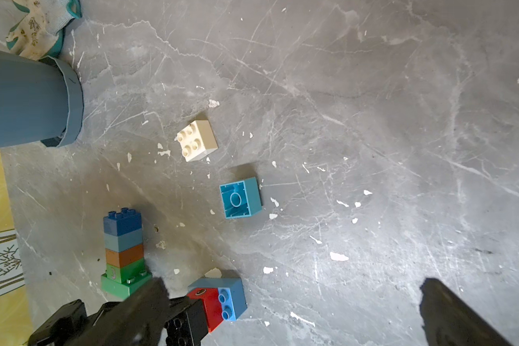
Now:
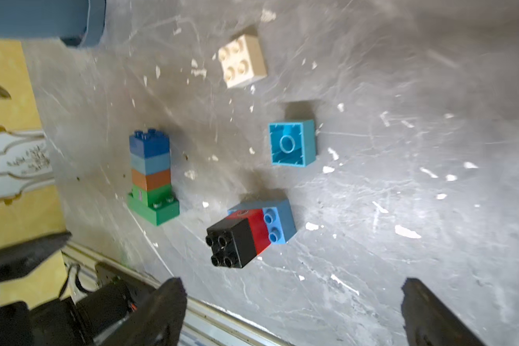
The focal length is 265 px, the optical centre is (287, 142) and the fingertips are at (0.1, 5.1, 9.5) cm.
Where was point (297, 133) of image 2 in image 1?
[242, 189]
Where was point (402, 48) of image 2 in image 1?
[307, 115]
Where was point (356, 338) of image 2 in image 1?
out of view
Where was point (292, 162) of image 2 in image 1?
[241, 214]
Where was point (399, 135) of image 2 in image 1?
[317, 178]
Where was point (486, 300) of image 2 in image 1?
[405, 301]
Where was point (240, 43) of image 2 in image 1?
[192, 126]
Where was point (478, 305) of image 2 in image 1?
[400, 307]
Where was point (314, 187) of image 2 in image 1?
[265, 233]
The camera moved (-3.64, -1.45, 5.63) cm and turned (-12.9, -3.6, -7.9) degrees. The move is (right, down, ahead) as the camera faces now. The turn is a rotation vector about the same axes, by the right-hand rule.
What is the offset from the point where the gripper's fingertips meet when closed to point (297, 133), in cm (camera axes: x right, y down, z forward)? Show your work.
Same point in image 1: (242, 189)
Lens distortion: small
With the camera's turn undone = (242, 189) rotated by (12.9, 3.6, 7.9) degrees = (258, 124)
Shift in x = 258 - 297 = -39 px
Pixels from centre = 258 - 287 = -29 px
Depth = (focal length · move right - pixels from centre · move ahead) / shift = (265 · (-3.64) - (-29) · 5.63) / (-39) = (-964.6 - (-163.27)) / (-39) = -801.33 / (-39) = 20.5 cm
Right of the camera = (x - centre x) · depth / focal length = (297 - 287) · 20.5 / 265 = 0.8 cm
Down from the camera = (y - centre y) · depth / focal length = (133 - 142) · 20.5 / 265 = -0.7 cm
Offset = (right, down, depth) - fingertips = (0.8, -0.7, 20.5) - (0.1, 5.1, 9.5) = (0.7, -5.8, 11.0) cm
Between the fingers? no
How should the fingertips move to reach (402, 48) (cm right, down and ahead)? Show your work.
Same point in image 1: (307, 115)
Lens distortion: small
With the camera's turn undone = (307, 115) rotated by (12.9, 3.6, 7.9) degrees = (333, 56)
Shift in x = 333 - 402 = -69 px
Pixels from centre = 333 - 287 = 46 px
Depth = (focal length · move right - pixels from centre · move ahead) / shift = (265 · (-3.64) - 46 · 5.63) / (-69) = (-964.6 - 258.98) / (-69) = -1223.58 / (-69) = 17.7 cm
Right of the camera ≈ 7.7 cm
Down from the camera ≈ -5.9 cm
Offset = (right, down, depth) - fingertips = (7.7, -5.9, 17.7) - (0.1, 5.1, 9.5) = (7.6, -11.0, 8.2) cm
Between the fingers? no
